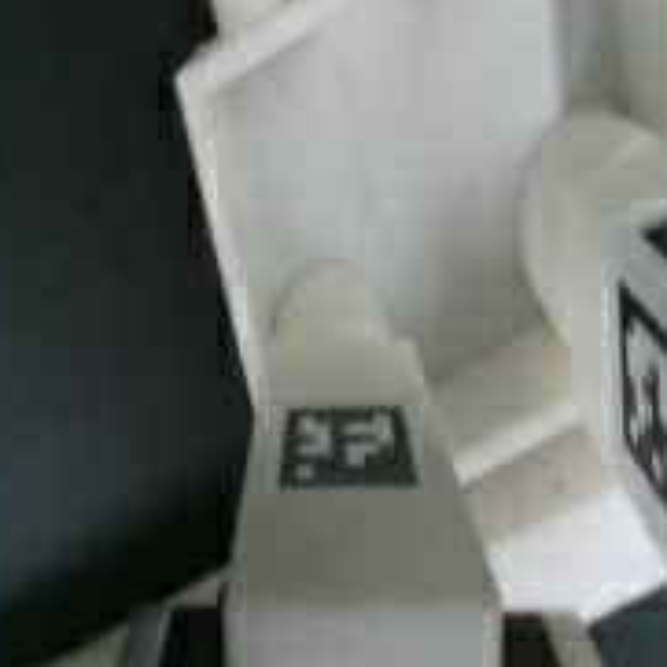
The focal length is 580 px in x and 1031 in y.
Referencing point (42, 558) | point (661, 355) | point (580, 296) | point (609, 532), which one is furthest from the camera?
point (42, 558)

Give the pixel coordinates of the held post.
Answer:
(351,488)

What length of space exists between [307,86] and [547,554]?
88mm

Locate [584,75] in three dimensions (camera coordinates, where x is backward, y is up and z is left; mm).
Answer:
(-149, 36, -62)

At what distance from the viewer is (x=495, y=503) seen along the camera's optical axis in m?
0.156

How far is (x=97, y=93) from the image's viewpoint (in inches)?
5.64

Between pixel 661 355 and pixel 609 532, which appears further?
pixel 609 532

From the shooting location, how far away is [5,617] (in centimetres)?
17.2

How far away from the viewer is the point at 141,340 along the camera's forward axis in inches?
6.19

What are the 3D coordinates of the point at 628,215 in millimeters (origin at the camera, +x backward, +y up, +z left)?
(-112, 12, -55)

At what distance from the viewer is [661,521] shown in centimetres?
10.4

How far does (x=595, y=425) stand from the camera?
0.128m

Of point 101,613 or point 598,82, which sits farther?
point 101,613

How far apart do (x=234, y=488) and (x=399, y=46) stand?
0.083 meters

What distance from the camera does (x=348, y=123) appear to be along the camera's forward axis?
0.483 feet

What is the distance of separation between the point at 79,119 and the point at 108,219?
0.015 metres

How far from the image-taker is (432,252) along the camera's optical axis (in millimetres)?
156

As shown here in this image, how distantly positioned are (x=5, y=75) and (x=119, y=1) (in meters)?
0.031
